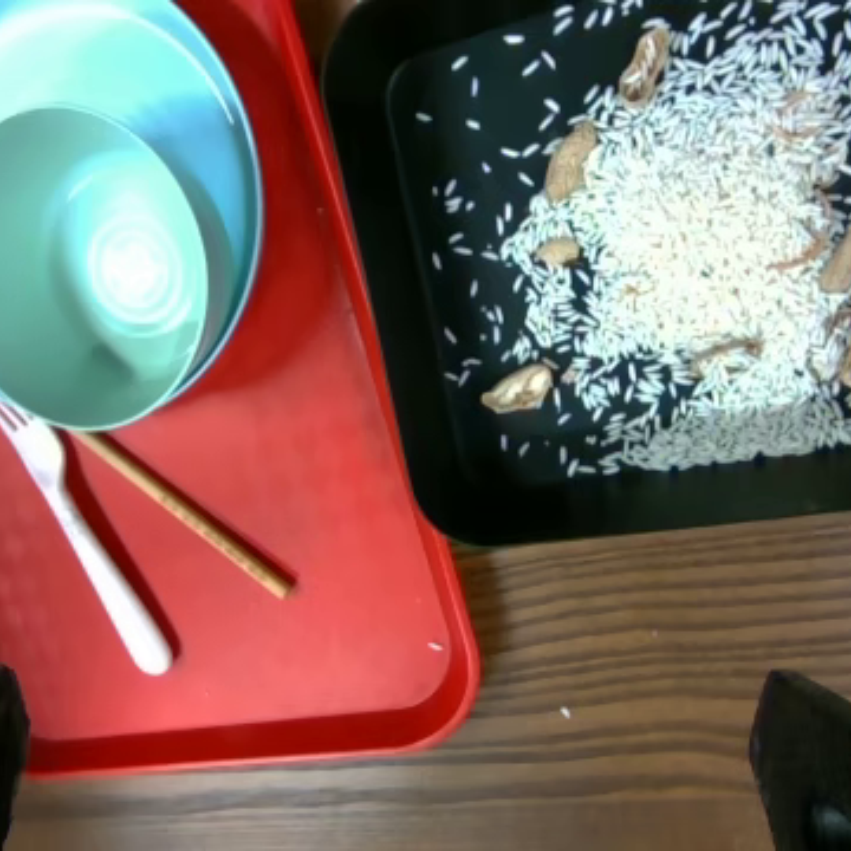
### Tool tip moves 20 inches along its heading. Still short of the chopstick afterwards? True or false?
False.

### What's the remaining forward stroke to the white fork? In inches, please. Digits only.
9.9

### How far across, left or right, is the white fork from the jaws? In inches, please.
6.5 left

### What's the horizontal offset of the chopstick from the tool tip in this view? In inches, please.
5.0 left

